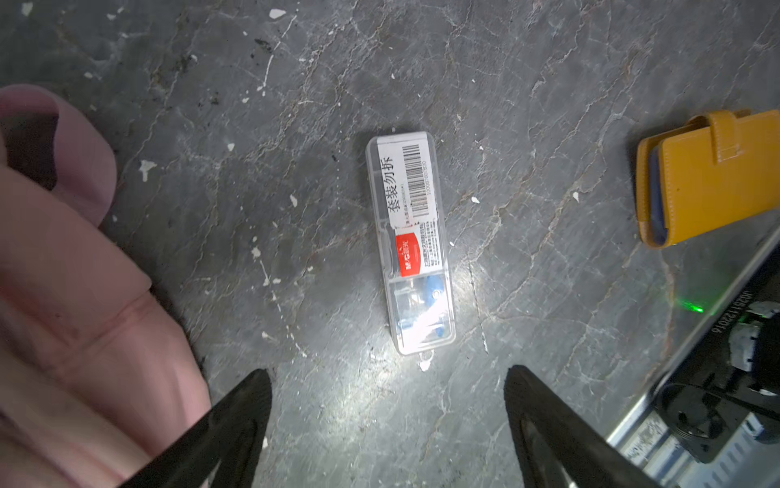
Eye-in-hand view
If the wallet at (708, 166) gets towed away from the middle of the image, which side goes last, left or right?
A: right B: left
B: left
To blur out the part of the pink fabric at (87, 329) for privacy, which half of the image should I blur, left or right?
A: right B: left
B: left
